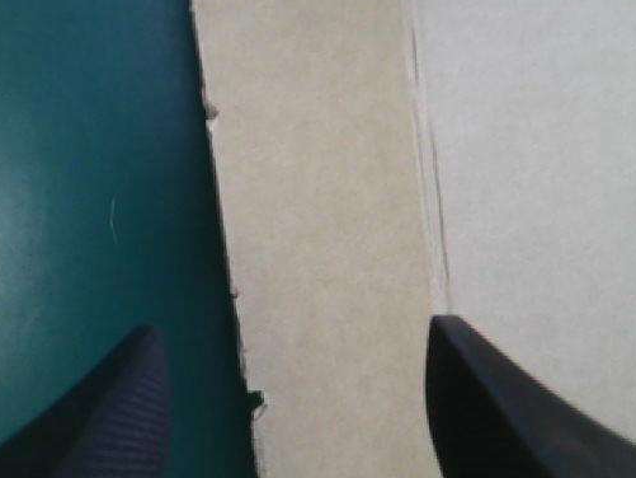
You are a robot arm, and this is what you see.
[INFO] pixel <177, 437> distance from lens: 247 mm
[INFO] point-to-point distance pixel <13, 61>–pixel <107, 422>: 181 mm
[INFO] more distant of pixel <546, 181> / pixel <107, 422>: Pixel <546, 181>
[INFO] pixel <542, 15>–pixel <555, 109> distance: 38 mm
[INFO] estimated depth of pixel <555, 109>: 261 mm
